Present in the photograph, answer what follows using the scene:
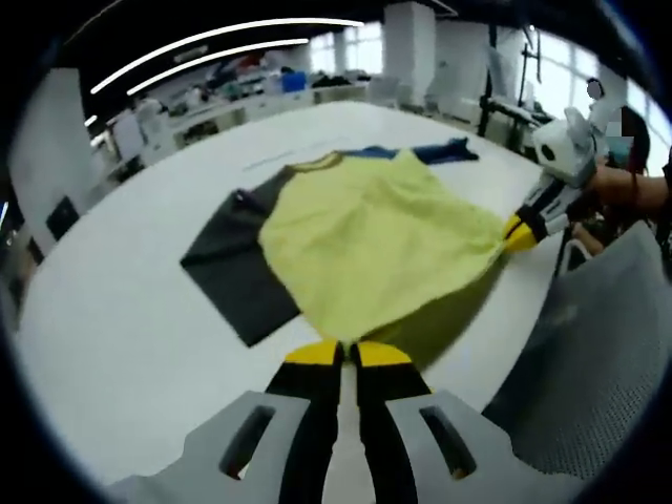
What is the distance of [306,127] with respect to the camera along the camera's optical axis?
669mm

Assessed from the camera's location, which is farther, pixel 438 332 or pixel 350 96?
pixel 350 96

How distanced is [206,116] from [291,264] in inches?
97.69

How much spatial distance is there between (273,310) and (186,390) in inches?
4.99

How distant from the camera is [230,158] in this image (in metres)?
0.527

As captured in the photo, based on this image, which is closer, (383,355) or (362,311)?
(383,355)

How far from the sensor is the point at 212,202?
36.2 cm

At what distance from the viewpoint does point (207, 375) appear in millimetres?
151

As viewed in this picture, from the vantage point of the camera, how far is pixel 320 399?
0.062 metres

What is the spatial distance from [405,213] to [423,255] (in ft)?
0.261

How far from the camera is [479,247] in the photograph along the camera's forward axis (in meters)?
0.238

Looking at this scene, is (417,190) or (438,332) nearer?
(438,332)

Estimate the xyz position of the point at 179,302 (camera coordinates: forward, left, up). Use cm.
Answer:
(20.6, 19.8, -6.6)

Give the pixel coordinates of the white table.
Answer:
(126, 315)

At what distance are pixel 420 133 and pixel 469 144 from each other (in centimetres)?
15.8

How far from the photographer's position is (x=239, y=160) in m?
0.502

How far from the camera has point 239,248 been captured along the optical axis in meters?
0.261

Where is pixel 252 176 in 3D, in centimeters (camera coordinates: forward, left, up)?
(41.8, 19.1, 14.5)
